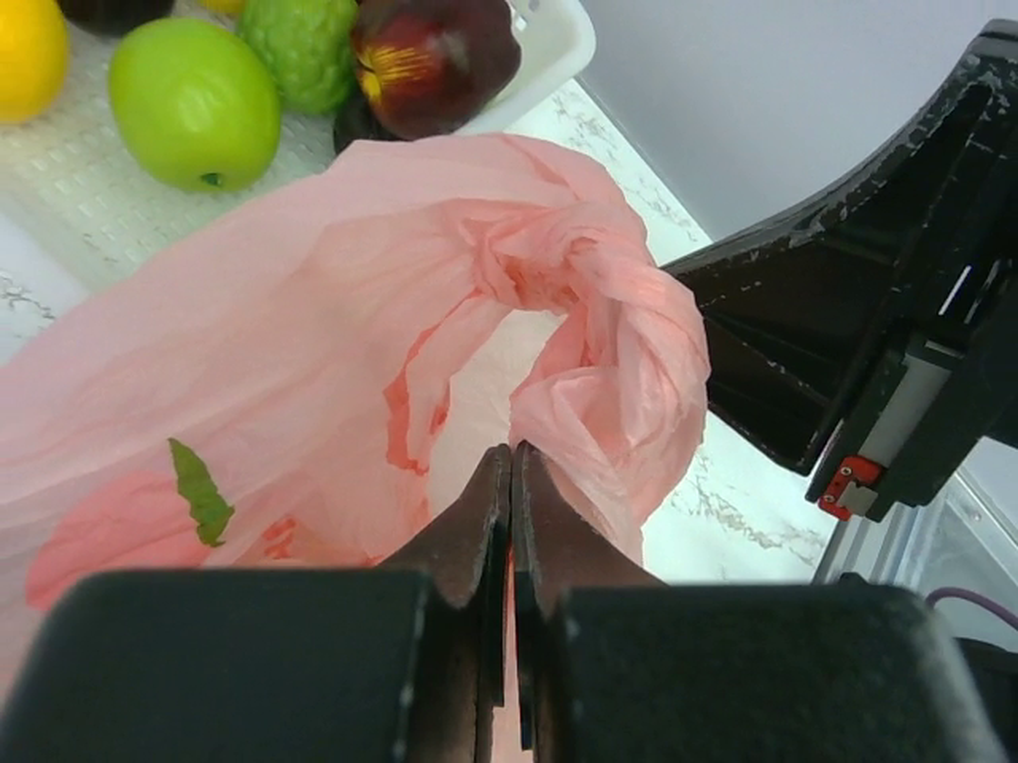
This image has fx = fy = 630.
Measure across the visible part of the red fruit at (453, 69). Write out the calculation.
Actual span ≈ 8.4 cm
Opposite edges: (357, 69), (516, 69)
Span in pixels = 516 - 357 = 159 px
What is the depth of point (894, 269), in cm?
12.8
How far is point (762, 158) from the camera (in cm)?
54.9
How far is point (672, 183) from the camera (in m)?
0.61
